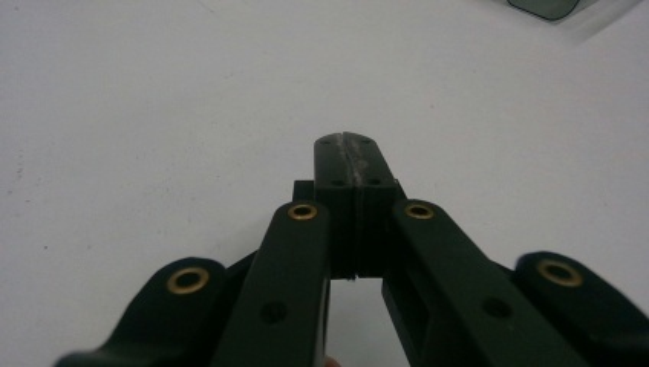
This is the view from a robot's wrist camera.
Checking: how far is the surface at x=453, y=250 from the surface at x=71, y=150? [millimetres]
175 millimetres

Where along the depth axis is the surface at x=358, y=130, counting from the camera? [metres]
Maybe 0.178 metres.

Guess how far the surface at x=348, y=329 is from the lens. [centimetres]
Roughly 11.4 centimetres.

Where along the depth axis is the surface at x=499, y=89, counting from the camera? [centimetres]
21.3 centimetres.

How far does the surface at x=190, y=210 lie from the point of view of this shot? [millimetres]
About 140 millimetres.

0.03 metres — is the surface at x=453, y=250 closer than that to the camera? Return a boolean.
false

